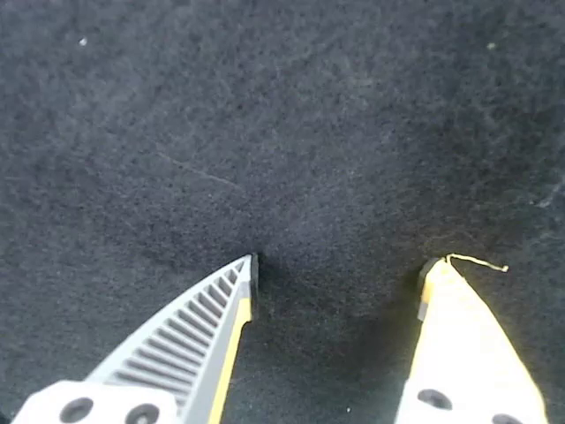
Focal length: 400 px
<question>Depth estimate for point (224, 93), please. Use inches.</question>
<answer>5.0</answer>
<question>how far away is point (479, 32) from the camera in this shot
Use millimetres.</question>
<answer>108</answer>
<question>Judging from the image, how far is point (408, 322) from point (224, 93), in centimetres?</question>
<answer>10.1</answer>
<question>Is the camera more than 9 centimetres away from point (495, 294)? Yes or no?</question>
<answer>yes</answer>
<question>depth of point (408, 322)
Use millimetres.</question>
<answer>143</answer>
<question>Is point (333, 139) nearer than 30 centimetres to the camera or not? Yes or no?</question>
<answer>yes</answer>
